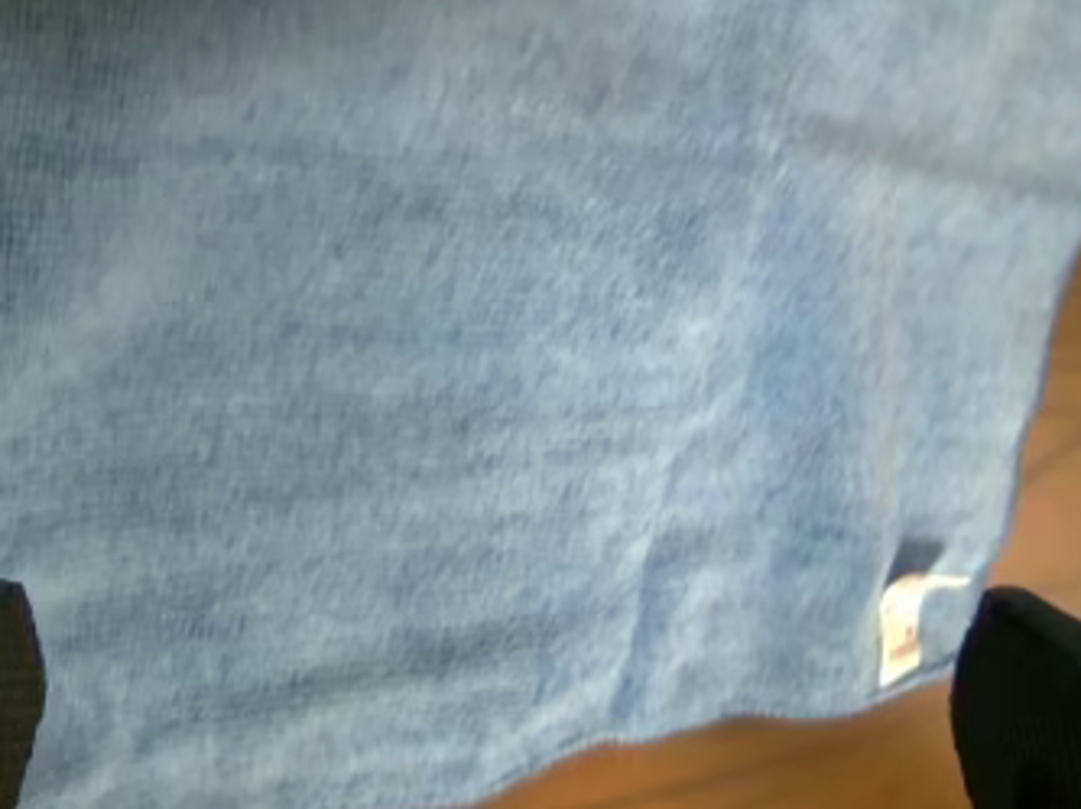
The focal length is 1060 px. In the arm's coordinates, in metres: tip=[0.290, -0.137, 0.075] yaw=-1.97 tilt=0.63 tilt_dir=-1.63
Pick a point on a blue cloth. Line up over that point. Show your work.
Blue cloth: at (498, 177)
Spot straight below the gripper: (172, 362)
Error right in the picture: about 0.059 m
Error up in the picture: about 0.024 m
Picture right, in the arm's axes = (cos(yaw), sin(yaw)) = (cos(-1.97), sin(-1.97)) = (-0.389, -0.921)
Picture up, in the arm's axes = (-sin(yaw), cos(yaw)) = (0.921, -0.389)
Move = error right * picture right + error up * picture up = 0.059 * (-0.389, -0.921) + 0.024 * (0.921, -0.389) = (-0.001, -0.064) m
Goal = tip + move = (0.290, -0.137) + (-0.001, -0.064) = (0.289, -0.201) m
Distance to move = sqrt((-0.001)^2 + (-0.064)^2) = 0.064 m
Already lined up (within 0.02 m)? 0.064 >= 0.02, so no
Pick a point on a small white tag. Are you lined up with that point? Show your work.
Small white tag: at (910, 589)
Spot straight below the gripper: (172, 362)
Error right in the picture: about 0.203 m
Error up in the picture: about -0.109 m
Picture right, in the arm's axes = (cos(yaw), sin(yaw)) = (cos(-1.97), sin(-1.97)) = (-0.389, -0.921)
Picture up, in the arm's axes = (-sin(yaw), cos(yaw)) = (0.921, -0.389)
Move = error right * picture right + error up * picture up = 0.203 * (-0.389, -0.921) + (-0.109) * (0.921, -0.389) = (-0.179, -0.145) m
Goal = tip + move = (0.290, -0.137) + (-0.179, -0.145) = (0.111, -0.282) m
Distance to move = sqrt((-0.179)^2 + (-0.145)^2) = 0.230 m
Lined up (within 0.02 m)? 0.230 >= 0.02, so no
